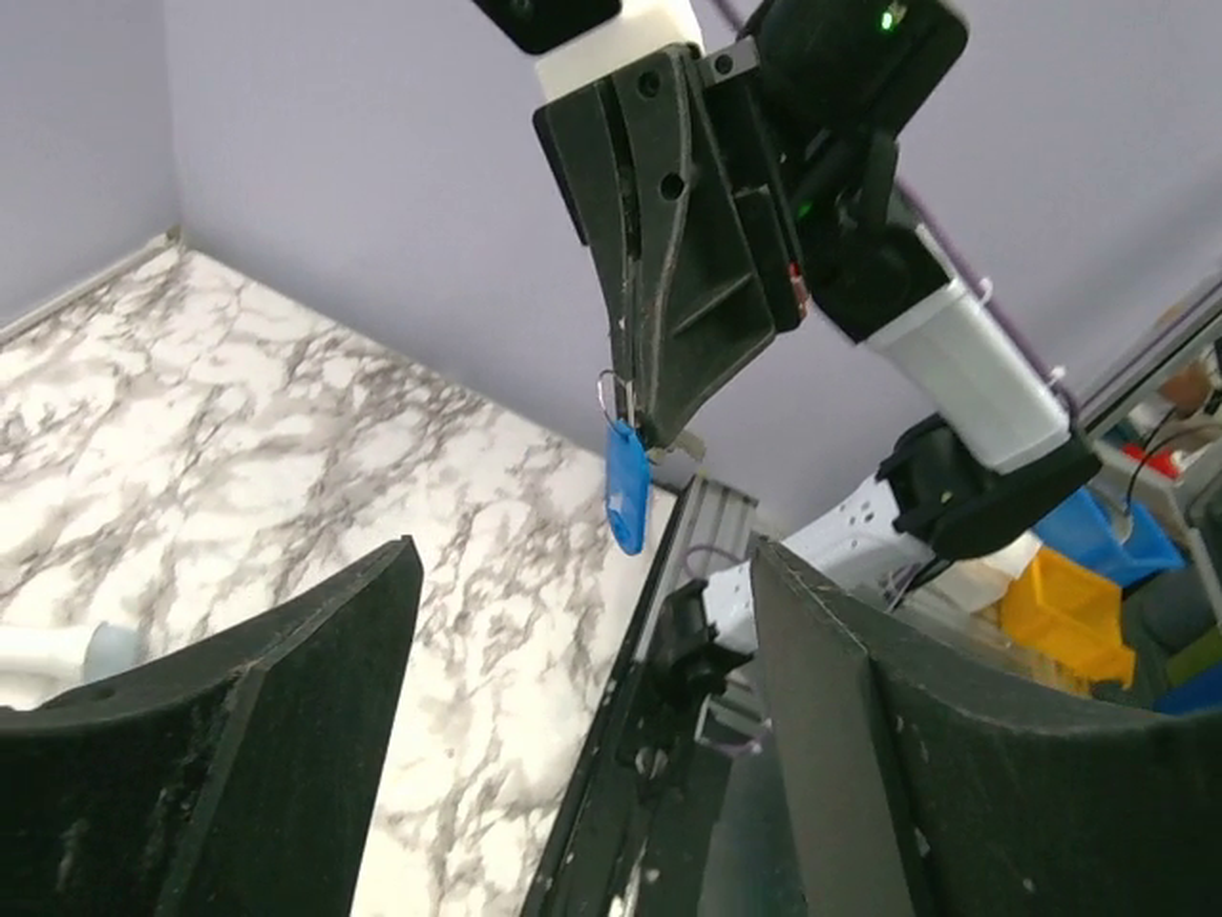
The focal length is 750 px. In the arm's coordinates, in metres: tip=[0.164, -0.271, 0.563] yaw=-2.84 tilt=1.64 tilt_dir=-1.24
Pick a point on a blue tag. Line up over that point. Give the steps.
Blue tag: pixel (625, 497)
Spot straight below the gripper: below the image
Error right in the image ~ 0.023 m
Error up in the image ~ 0.058 m
Image right, in the arm's axes = (cos(yaw), sin(yaw)) = (cos(-2.84), sin(-2.84)) = (-0.955, -0.297)
Image up, in the arm's axes = (-sin(yaw), cos(yaw)) = (0.297, -0.955)
Move = error right * image right + error up * image up = 0.023 * (-0.955, -0.297) + 0.058 * (0.297, -0.955) = (-0.005, -0.062) m
Target = tip + move = (0.164, -0.271) + (-0.005, -0.062) = (0.159, -0.333) m
Distance to move = sqrt((-0.005)**2 + (-0.062)**2) = 0.062 m
Lined up already (within 0.02 m)? 0.062 >= 0.02, so no
